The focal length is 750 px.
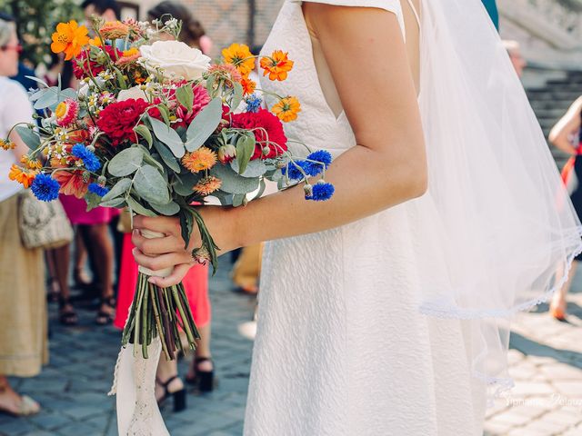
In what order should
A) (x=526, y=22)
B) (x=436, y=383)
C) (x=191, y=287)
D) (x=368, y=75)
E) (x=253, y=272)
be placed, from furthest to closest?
(x=526, y=22), (x=253, y=272), (x=191, y=287), (x=436, y=383), (x=368, y=75)

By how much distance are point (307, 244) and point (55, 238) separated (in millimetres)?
3156

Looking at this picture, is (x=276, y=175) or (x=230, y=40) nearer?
(x=276, y=175)

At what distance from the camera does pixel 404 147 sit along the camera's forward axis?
1440 mm

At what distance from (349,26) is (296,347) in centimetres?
71

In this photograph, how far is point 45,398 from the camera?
4.63m

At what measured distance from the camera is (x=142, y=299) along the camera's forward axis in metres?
1.65

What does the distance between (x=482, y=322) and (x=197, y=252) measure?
750mm

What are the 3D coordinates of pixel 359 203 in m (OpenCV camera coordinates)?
(0.13, -0.03, 1.45)

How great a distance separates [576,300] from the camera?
7152mm

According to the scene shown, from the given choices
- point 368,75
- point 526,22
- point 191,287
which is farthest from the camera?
point 526,22

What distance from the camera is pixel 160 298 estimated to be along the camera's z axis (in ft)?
5.43

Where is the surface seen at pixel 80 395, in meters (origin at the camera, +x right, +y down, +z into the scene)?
(-1.32, 1.11, 4.67)

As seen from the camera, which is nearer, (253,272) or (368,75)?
(368,75)

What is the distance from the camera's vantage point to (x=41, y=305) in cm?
464

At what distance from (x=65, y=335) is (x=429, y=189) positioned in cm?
478

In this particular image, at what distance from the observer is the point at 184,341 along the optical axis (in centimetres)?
477

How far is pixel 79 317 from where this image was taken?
255 inches

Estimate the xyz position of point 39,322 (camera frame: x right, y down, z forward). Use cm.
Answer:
(-156, 65, 462)

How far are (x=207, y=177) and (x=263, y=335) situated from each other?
48cm

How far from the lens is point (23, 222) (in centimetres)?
447

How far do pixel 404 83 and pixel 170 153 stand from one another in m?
0.46

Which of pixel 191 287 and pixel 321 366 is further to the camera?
pixel 191 287
